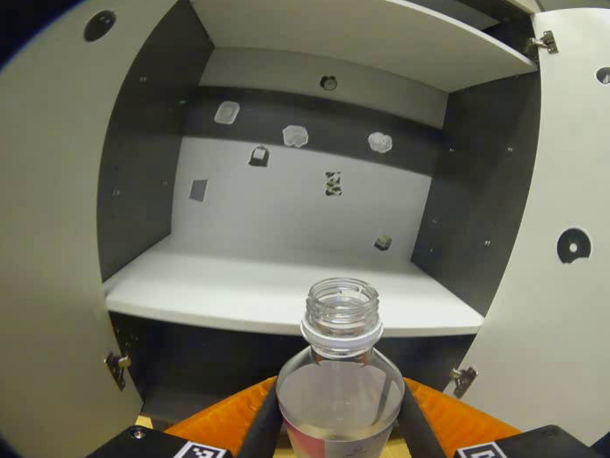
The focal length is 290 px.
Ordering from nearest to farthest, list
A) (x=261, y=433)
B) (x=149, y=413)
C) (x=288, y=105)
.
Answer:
1. (x=261, y=433)
2. (x=149, y=413)
3. (x=288, y=105)

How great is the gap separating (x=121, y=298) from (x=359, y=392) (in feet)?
0.87

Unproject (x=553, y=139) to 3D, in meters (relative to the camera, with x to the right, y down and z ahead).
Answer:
(0.286, -0.137, 0.223)

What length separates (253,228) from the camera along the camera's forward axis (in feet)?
1.72

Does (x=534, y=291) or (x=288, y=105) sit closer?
(x=534, y=291)

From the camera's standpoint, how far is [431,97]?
490 mm

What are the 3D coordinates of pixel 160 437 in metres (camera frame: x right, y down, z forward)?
(-0.054, 0.076, 0.060)

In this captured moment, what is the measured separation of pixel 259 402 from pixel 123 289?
0.24 metres

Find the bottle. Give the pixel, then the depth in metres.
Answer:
(340,397), 0.091 metres

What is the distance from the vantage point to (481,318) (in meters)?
0.30

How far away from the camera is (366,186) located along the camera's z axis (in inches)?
20.56

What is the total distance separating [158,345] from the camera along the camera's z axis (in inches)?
15.31

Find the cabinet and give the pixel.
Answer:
[298,286]

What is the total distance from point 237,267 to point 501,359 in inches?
14.78

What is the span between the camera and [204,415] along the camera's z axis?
0.289ft

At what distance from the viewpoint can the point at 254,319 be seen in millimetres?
256

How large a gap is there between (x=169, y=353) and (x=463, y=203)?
0.56 metres

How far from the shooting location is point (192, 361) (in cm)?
37.2

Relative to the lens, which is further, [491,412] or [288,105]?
[288,105]
